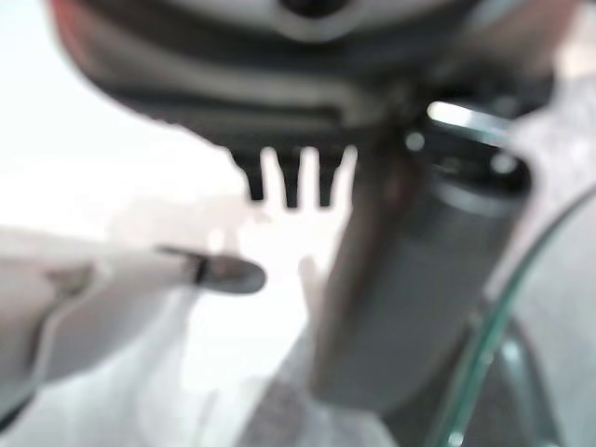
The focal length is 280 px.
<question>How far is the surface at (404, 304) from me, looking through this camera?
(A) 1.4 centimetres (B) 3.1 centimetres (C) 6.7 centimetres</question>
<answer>(C) 6.7 centimetres</answer>
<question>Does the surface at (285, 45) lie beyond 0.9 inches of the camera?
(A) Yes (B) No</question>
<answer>(A) Yes</answer>
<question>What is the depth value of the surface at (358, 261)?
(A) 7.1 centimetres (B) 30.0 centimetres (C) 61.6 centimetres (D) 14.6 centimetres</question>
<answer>(A) 7.1 centimetres</answer>
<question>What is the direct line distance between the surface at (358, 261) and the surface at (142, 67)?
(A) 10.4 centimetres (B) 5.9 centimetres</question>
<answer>(B) 5.9 centimetres</answer>
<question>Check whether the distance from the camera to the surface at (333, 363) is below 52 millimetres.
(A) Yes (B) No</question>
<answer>(B) No</answer>
